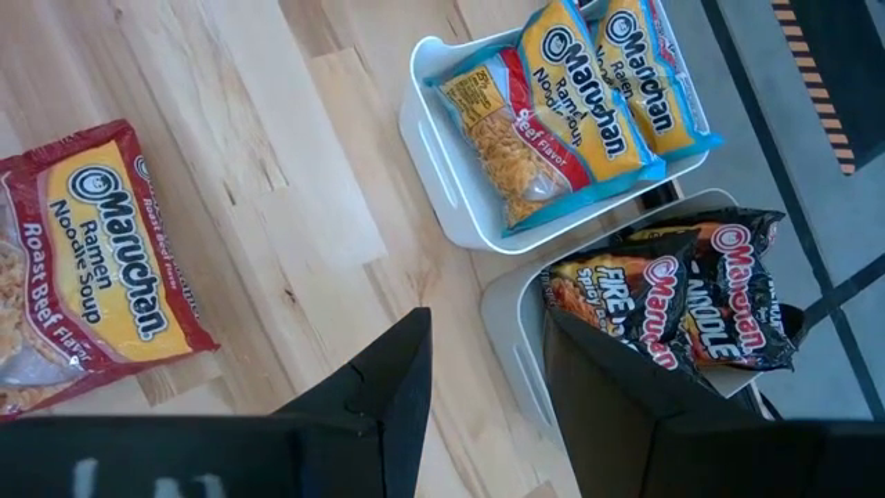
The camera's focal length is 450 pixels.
Centering the claw on the white bin at <434, 159> means moving it 2.0cm to the left and 1.1cm up.
The approach-axis offset between the TCP and the white bin at <434, 159> is 19.3cm.
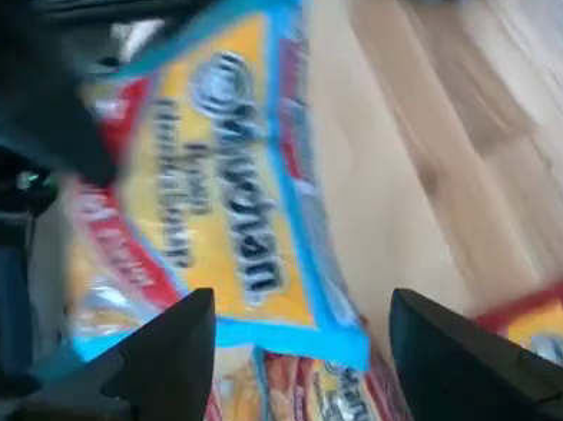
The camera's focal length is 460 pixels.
Centering the claw on the light blue Maruchan packet at <207, 219> means moving it 2.9cm to the left and 0.5cm up.
The approach-axis offset between the TCP and the light blue Maruchan packet at <207, 219> is 5.0cm.
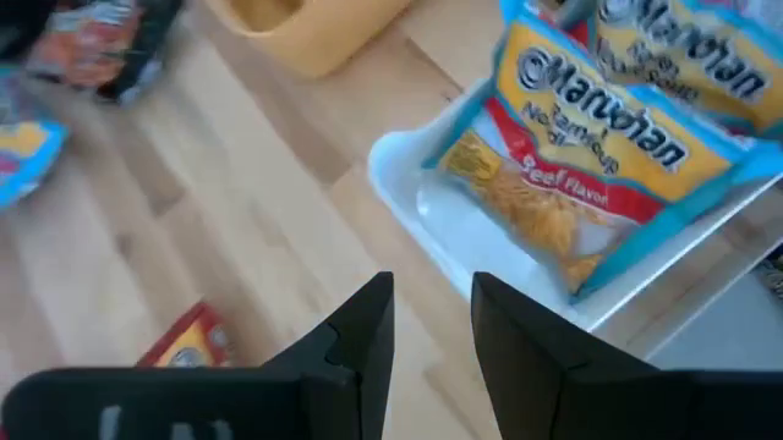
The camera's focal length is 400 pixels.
Centering the claw on the light blue Maruchan packet at <33, 133> means moving it 33.9cm to the left and 0.8cm up.
The approach-axis offset between the TCP and the light blue Maruchan packet at <33, 133> is 26.1cm.
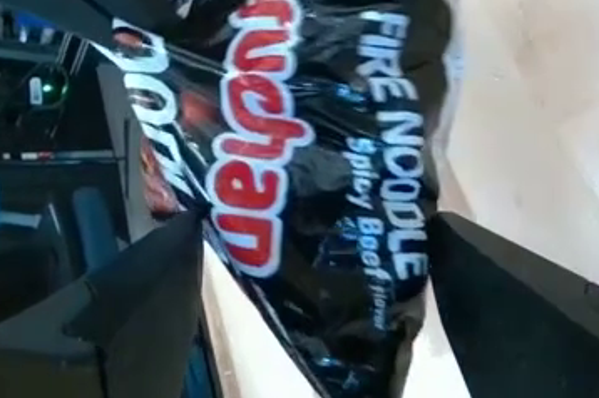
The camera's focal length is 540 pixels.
Centering the claw on the packet at <286, 91> means moving it 0.7cm to the left and 3.0cm up.
